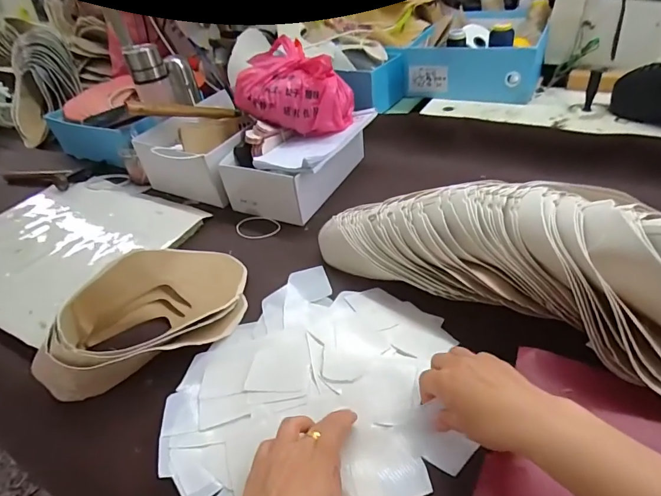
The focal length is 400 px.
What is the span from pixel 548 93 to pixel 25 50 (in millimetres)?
1305

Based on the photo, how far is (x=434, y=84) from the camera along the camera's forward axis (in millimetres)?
807

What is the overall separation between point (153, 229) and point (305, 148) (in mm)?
296

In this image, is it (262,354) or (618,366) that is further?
(262,354)

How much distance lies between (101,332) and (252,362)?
21.2 centimetres

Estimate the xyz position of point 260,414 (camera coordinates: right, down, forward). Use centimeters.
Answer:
(-7.1, 16.9, 41.0)

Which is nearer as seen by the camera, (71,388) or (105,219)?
(71,388)

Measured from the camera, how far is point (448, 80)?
790mm

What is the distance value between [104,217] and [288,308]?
432 mm

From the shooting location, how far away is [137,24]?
1.042 meters

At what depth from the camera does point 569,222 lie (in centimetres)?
39.7

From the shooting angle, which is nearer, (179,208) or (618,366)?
(618,366)

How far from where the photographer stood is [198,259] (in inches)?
22.26

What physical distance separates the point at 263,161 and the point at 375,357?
37.9 cm

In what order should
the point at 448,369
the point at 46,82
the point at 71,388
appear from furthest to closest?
the point at 46,82, the point at 71,388, the point at 448,369

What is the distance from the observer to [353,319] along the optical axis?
490 millimetres

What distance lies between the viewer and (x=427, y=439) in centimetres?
38.2

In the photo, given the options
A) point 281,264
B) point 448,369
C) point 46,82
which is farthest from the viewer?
point 46,82

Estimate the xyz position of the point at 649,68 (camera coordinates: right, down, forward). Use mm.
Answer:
(490, -275, 621)

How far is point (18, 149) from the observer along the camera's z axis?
1.045 m

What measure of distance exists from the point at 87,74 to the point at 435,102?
3.225 feet

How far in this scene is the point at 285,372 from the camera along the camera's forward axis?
444 mm

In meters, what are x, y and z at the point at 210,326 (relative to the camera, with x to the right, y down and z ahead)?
(-0.149, 0.097, 0.500)
